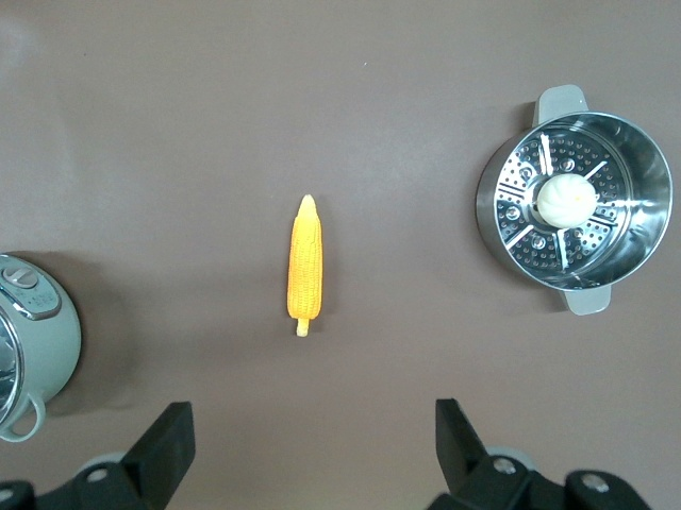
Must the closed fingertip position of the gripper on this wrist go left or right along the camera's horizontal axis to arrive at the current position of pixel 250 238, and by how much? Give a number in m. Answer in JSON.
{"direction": "left", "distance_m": 0.129}

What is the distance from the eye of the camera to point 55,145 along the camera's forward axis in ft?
1.984

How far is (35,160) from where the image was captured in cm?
60.8

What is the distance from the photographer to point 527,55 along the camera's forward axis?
0.589m

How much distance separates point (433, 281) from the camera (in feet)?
2.066

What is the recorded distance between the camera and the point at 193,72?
1.946 ft

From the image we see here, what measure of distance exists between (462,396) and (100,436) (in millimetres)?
587

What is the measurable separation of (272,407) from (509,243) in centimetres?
44.7

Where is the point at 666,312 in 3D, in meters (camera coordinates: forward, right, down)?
(0.635, 0.503, 0.088)

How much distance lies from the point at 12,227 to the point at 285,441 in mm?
536

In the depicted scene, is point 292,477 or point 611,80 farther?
point 292,477

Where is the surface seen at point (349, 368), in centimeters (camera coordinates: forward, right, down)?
(64.7, 1.0, 17.5)

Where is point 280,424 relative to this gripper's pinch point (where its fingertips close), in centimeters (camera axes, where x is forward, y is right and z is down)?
(49.4, -9.0, 21.0)

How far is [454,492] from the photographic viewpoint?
11.3 cm

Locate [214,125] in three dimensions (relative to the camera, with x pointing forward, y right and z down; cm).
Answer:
(60.2, -18.9, -19.2)

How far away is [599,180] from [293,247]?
0.459 meters

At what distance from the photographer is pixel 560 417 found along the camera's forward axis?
0.656 m

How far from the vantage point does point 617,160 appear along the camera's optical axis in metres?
0.588

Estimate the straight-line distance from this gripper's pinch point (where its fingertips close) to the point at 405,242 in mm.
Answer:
478

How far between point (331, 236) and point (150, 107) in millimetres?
325

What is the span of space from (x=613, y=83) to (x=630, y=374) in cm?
44.8

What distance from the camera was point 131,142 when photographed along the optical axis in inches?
23.82

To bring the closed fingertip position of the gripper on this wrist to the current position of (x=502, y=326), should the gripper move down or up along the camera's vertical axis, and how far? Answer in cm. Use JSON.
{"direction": "down", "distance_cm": 4.9}

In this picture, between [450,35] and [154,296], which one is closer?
[450,35]
